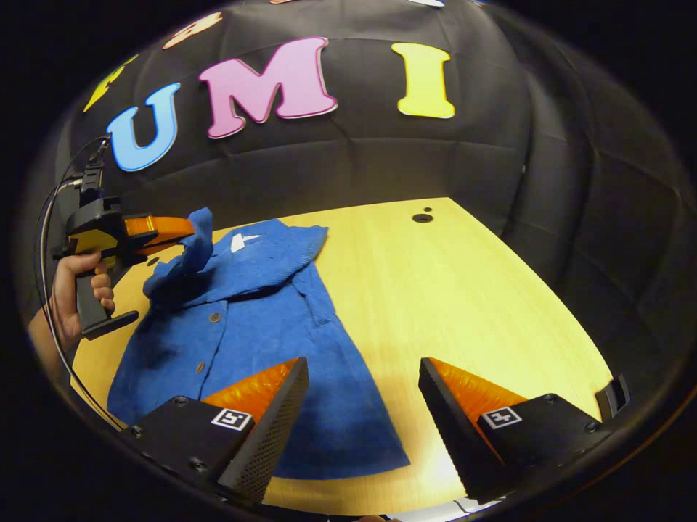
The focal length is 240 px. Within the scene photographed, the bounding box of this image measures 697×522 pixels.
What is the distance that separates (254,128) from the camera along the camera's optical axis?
19.50 inches

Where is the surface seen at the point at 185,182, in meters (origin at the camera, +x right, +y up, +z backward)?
(-0.495, 0.273, -0.539)

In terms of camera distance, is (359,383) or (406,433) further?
(359,383)

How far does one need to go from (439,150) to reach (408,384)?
647mm

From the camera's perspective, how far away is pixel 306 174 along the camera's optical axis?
0.61 m

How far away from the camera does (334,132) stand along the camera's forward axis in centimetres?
53.1

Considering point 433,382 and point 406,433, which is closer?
point 433,382

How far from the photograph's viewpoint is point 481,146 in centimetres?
53.0

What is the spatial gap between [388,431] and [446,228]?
493mm

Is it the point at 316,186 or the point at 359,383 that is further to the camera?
the point at 316,186

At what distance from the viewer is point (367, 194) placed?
0.67 m

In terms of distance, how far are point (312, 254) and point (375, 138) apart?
40.0cm

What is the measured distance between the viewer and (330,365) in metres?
0.24

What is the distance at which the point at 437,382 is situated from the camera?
0.10 meters

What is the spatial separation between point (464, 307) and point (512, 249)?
0.68 meters

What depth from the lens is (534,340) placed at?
22.1 centimetres

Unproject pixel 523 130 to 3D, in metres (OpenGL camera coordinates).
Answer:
(0.553, 0.488, -0.469)
